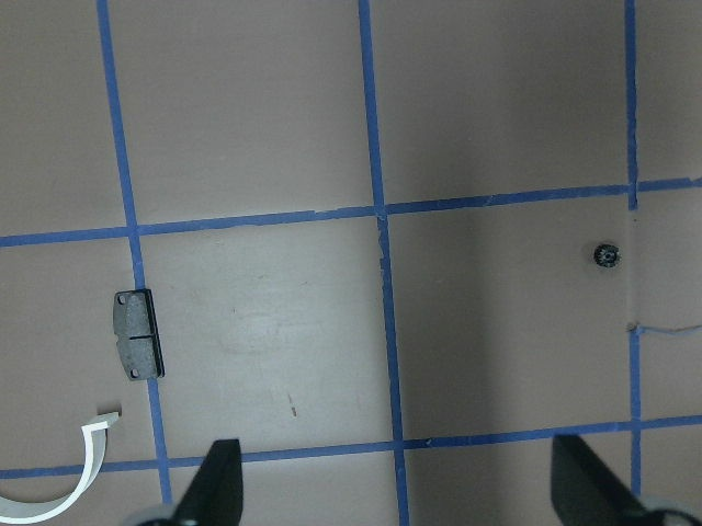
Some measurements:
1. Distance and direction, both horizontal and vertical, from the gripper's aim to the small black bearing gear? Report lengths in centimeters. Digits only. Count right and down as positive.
23.0, -3.0
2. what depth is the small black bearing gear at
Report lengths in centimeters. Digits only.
48.4
